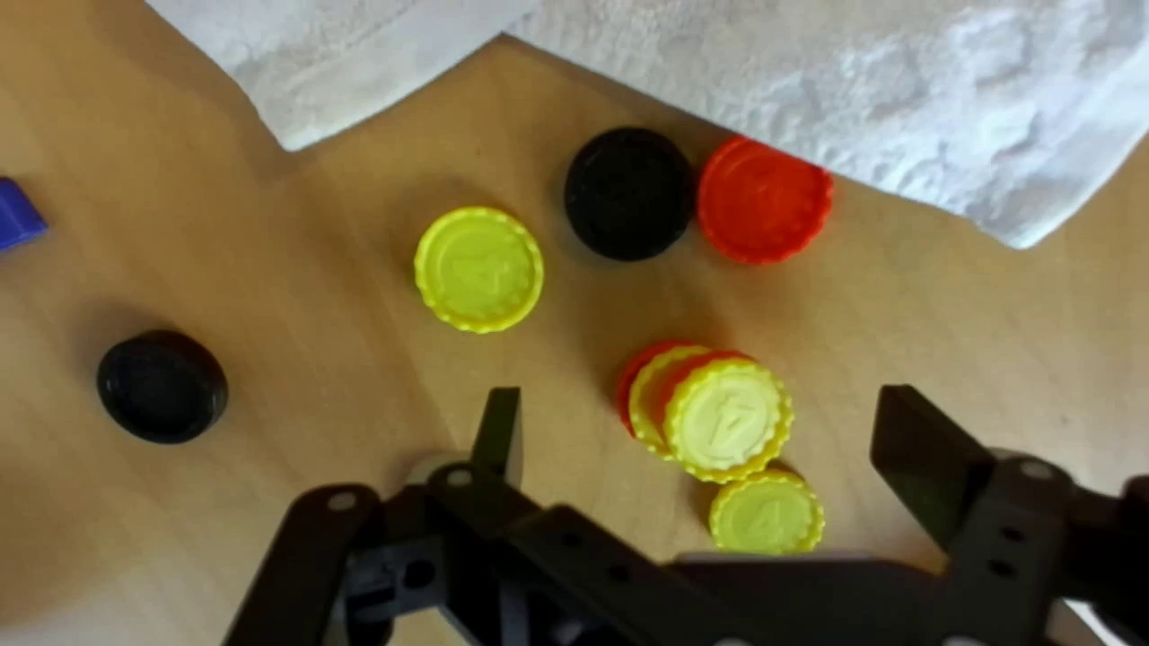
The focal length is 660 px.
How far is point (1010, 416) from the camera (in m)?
0.178
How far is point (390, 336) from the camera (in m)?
0.176
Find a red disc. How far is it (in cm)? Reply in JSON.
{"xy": [764, 200], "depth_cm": 15.7}
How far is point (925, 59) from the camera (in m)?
0.128
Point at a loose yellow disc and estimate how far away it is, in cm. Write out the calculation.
Location: (767, 516)
Endpoints: (709, 511), (823, 511)
Size in the image = 823 - 709 = 114 px
True size ~ 3.2 cm
Depth = focal length * true size / size in the image = 660 * 3.2 / 114 = 18.5 cm
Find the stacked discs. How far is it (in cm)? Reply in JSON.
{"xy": [729, 421], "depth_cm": 15.9}
